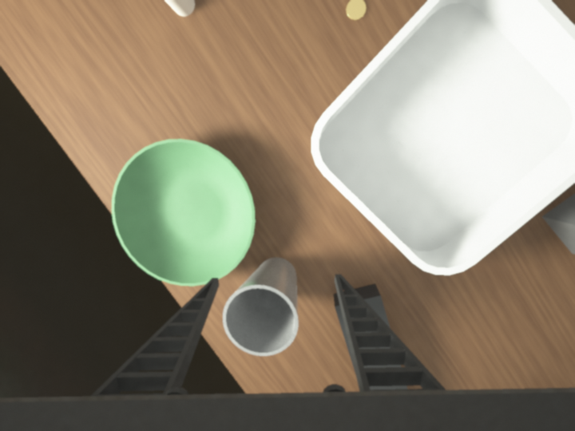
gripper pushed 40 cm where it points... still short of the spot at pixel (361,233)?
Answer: No.
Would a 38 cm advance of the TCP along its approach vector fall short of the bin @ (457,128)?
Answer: No.
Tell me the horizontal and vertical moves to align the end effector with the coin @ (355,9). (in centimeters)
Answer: right 7.0, then up 16.2
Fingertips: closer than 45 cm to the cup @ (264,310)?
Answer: Yes.
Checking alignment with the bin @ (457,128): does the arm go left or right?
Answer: right
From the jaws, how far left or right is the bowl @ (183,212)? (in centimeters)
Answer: left 12.1
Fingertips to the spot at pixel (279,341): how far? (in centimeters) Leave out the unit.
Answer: 15.8
